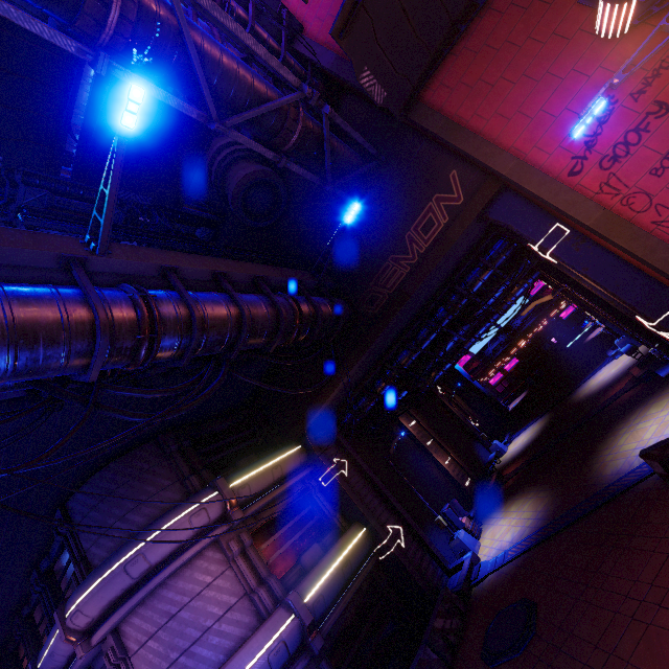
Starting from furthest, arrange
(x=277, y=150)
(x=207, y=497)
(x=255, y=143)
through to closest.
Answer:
(x=207, y=497), (x=277, y=150), (x=255, y=143)

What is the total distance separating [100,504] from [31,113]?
1283 cm

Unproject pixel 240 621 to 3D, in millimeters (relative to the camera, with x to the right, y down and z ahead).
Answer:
(-3035, 9309, 10852)

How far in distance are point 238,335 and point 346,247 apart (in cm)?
732

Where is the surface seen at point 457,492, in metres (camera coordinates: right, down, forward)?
(7.75, 9.99, 21.11)

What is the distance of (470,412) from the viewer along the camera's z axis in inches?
1240

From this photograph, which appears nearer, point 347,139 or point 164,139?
point 164,139

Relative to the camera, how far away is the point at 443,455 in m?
23.3

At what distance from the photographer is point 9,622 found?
57.0 feet

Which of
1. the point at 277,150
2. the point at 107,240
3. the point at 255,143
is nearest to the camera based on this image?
the point at 107,240

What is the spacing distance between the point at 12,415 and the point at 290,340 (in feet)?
22.8

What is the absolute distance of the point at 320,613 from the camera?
11453mm

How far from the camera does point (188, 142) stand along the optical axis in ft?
43.0

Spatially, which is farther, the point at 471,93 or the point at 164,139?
the point at 164,139

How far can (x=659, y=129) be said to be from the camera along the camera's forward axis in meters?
7.62

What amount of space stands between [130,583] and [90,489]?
388cm

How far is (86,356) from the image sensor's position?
20.4ft

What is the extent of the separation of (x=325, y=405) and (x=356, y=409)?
3.92 m

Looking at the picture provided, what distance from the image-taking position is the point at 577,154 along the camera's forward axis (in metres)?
8.43

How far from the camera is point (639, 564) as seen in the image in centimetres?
804

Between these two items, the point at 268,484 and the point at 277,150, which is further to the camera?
the point at 268,484

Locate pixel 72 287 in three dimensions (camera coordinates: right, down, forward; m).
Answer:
(-4.98, -0.89, 6.37)

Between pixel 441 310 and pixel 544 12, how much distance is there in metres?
10.4
